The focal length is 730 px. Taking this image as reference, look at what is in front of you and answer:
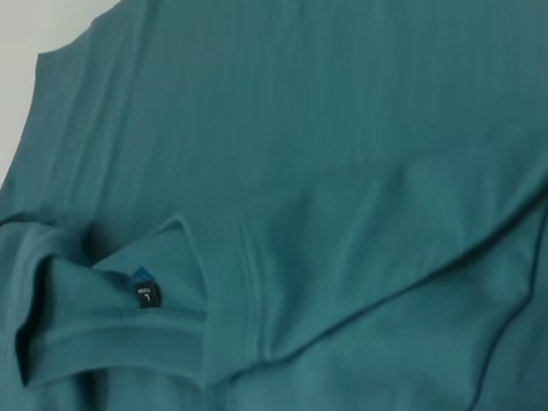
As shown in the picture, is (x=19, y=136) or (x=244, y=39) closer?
(x=244, y=39)

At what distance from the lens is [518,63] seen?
0.282 metres

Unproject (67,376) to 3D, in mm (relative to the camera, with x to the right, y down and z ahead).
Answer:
(-118, 98, 422)

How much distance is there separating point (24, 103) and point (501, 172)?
0.570 meters

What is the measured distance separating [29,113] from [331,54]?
0.403 metres

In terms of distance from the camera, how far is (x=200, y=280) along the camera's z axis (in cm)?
37.5

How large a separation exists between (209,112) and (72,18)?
0.343 m

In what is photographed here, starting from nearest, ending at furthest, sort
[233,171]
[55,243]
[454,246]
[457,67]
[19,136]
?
1. [454,246]
2. [457,67]
3. [233,171]
4. [55,243]
5. [19,136]

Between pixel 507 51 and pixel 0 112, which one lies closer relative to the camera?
pixel 507 51

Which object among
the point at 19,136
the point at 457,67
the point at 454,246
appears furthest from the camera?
the point at 19,136

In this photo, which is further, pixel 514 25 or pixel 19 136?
pixel 19 136

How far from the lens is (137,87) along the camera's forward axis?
53.4 cm

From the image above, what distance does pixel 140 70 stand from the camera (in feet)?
1.783

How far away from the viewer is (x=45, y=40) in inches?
29.73

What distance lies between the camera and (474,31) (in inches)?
12.06

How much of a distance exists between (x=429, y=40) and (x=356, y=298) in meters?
0.122

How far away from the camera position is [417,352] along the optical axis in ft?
0.840

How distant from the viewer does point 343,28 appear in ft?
1.235

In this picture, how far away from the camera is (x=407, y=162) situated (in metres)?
0.300

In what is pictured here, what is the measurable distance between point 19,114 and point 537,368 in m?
0.608

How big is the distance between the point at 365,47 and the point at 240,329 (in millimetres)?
149

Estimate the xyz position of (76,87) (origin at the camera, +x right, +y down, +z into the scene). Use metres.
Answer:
(-0.170, -0.102, 0.626)

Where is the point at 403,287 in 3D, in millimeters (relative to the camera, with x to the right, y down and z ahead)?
(48, 31, 273)
